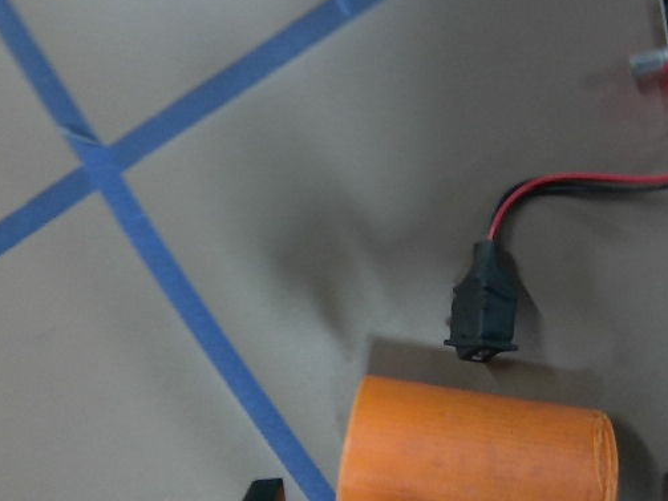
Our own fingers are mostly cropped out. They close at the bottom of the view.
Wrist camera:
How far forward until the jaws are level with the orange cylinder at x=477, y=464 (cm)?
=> 2.3 centimetres
